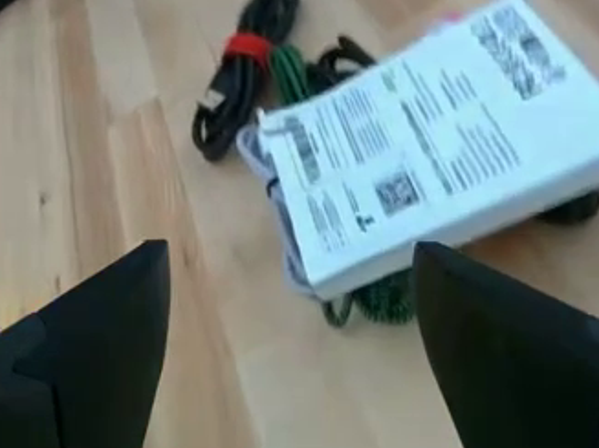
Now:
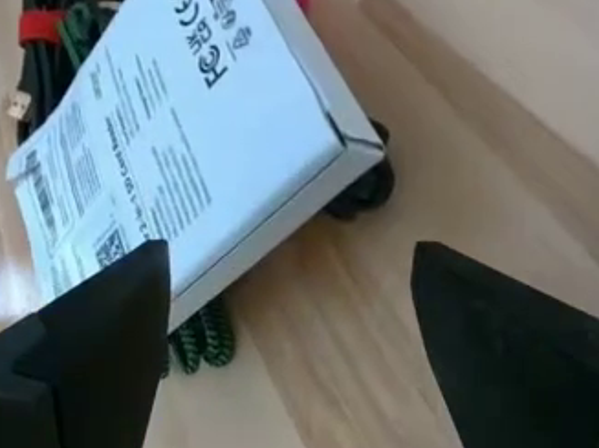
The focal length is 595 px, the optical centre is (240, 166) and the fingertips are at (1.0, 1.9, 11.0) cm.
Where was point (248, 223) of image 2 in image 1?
[543, 184]
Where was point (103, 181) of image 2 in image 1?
[393, 142]
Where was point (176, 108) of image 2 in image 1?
[486, 105]
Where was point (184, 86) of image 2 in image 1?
[495, 95]
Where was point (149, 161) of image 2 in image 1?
[451, 134]
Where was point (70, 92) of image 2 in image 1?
[349, 85]
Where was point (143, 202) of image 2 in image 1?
[442, 158]
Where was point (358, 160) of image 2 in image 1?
out of view
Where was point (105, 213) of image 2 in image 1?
[392, 162]
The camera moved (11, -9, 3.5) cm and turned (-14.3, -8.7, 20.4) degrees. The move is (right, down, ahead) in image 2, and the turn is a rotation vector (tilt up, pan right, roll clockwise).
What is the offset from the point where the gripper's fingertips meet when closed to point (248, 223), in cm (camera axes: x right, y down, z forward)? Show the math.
In image 1: (543, 184)
Lens distortion: small
Corrected for the turn = (543, 184) rotated by (14.3, 8.7, -20.4) degrees = (642, -112)
Shift in x = 642 − 248 = 394 px
Pixels from centre = 642 − 240 = 402 px
Depth = (focal length × move right − pixels from centre × move ahead) / shift = (595 × 11 − 402 × 3.5) / 394 = (6545 − 1407) / 394 = 5138 / 394 = 13.0 cm
Right of the camera = (x − centre x) × depth / focal length = (248 − 240) × 13.0 / 595 = 0.2 cm
Down from the camera = (y − centre y) × depth / focal length = (223 − 166) × 13.0 / 595 = 1.2 cm
Offset = (right, down, depth) − fingertips = (0.2, 1.2, 13.0) − (1.0, 1.9, 11.0) = (-0.8, -0.7, 2.0) cm
Would the fingertips close on that exact spot? no
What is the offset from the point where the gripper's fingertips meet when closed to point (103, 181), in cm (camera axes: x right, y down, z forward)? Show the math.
In image 1: (393, 142)
Lens distortion: small
Corrected for the turn = (393, 142) rotated by (14.3, 8.7, -20.4) degrees = (456, -90)
Shift in x = 456 − 103 = 353 px
Pixels from centre = 456 − 240 = 216 px
Depth = (focal length × move right − pixels from centre × move ahead) / shift = (595 × 11 − 216 × 3.5) / 353 = (6545 − 756) / 353 = 5789 / 353 = 16.4 cm
Right of the camera = (x − centre x) × depth / focal length = (103 − 240) × 16.4 / 595 = -3.8 cm
Down from the camera = (y − centre y) × depth / focal length = (181 − 166) × 16.4 / 595 = 0.4 cm
Offset = (right, down, depth) − fingertips = (-3.8, 0.4, 16.4) − (1.0, 1.9, 11.0) = (-4.8, -1.5, 5.4) cm
Would the fingertips close on that exact spot? no
